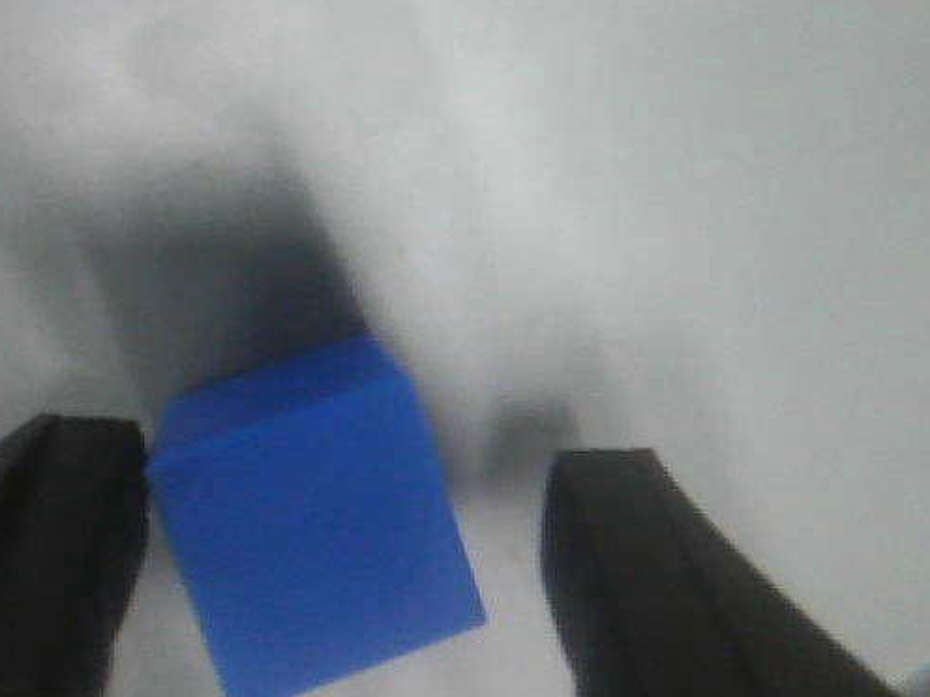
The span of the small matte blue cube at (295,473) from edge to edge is 1.4 in.
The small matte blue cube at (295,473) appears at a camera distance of 4.7 in.
